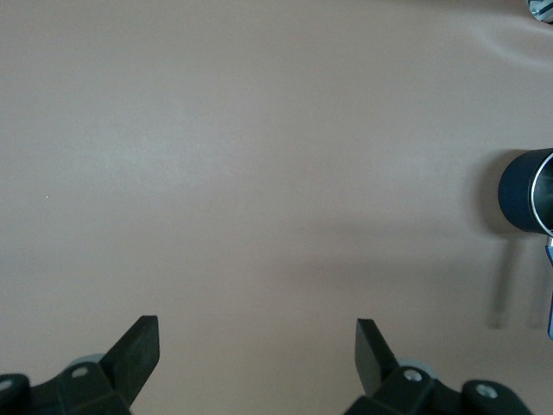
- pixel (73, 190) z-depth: 24 inches
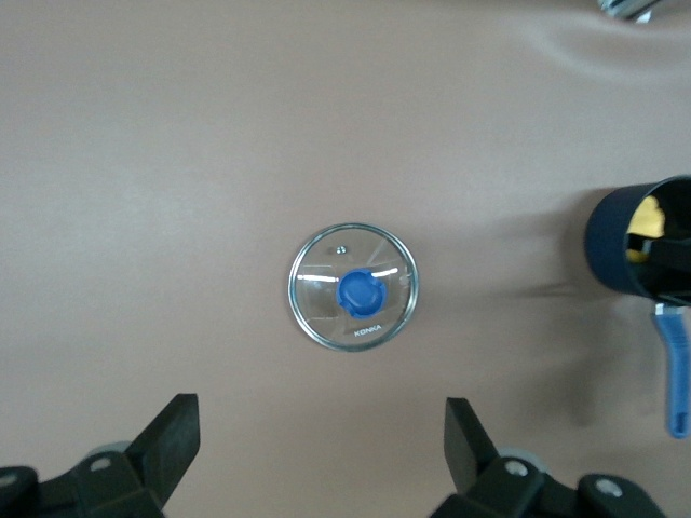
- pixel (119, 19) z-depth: 19 inches
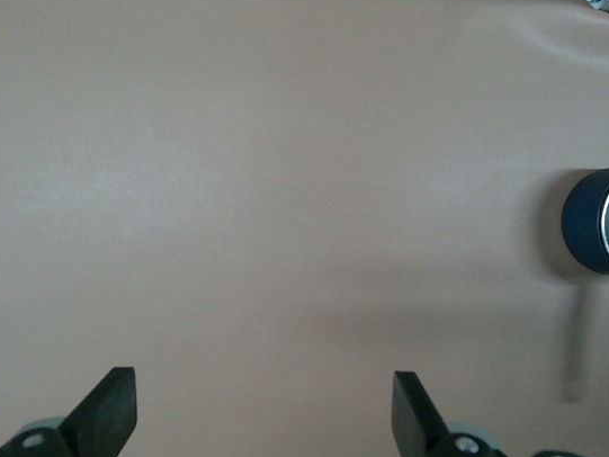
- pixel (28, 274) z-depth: 24 inches
